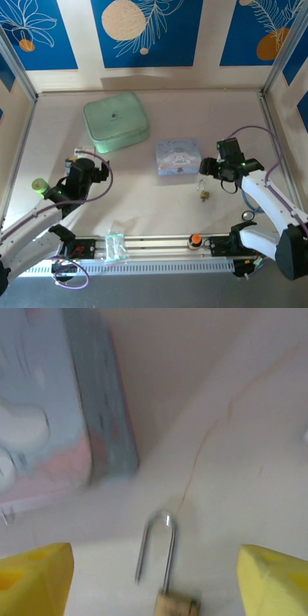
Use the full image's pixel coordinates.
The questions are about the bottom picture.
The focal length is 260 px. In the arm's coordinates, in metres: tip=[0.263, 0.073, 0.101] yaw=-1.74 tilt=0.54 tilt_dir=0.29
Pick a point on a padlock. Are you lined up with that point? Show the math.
Padlock: pixel (175, 608)
Spot straight below the gripper: (188, 514)
Gap right in the picture: about -0.007 m
Gap up in the picture: about -0.064 m
Picture right, in the arm's axes = (cos(yaw), sin(yaw)) = (cos(-1.74), sin(-1.74)) = (-0.168, -0.986)
Picture up, in the arm's axes = (-sin(yaw), cos(yaw)) = (0.986, -0.168)
Move = gap right * picture right + gap up * picture up = -0.007 * (-0.168, -0.986) + (-0.064) * (0.986, -0.168) = (-0.062, 0.018) m
Target = tip + move = (0.263, 0.073) + (-0.062, 0.018) = (0.201, 0.091) m
Distance to move = sqrt((-0.062)^2 + 0.018^2) = 0.065 m
Lined up (within 0.02 m)? 0.065 >= 0.02, so no
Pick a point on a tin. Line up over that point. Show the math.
Tin: pixel (10, 419)
Spot straight below the gripper: (188, 514)
Gap right in the picture: about -0.081 m
Gap up in the picture: about 0.056 m
Picture right, in the arm's axes = (cos(yaw), sin(yaw)) = (cos(-1.74), sin(-1.74)) = (-0.168, -0.986)
Picture up, in the arm's axes = (-sin(yaw), cos(yaw)) = (0.986, -0.168)
Move = gap right * picture right + gap up * picture up = -0.081 * (-0.168, -0.986) + 0.056 * (0.986, -0.168) = (0.069, 0.070) m
Target = tip + move = (0.263, 0.073) + (0.069, 0.070) = (0.332, 0.143) m
Distance to move = sqrt(0.069^2 + 0.070^2) = 0.098 m
Lined up before moving (within 0.02 m)? 0.098 >= 0.02, so no
